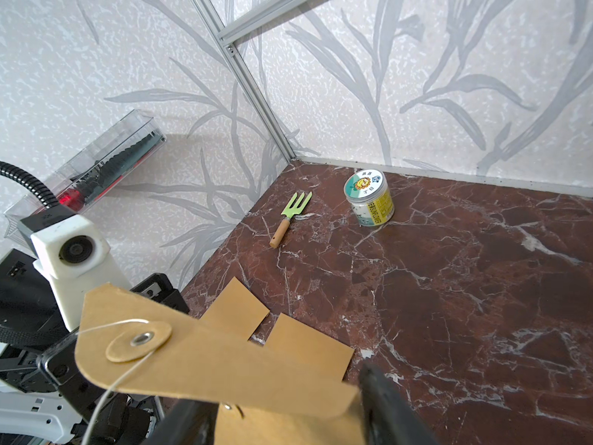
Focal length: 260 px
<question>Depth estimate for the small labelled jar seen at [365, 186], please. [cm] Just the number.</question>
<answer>51</answer>
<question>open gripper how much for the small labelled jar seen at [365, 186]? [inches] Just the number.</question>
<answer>3</answer>
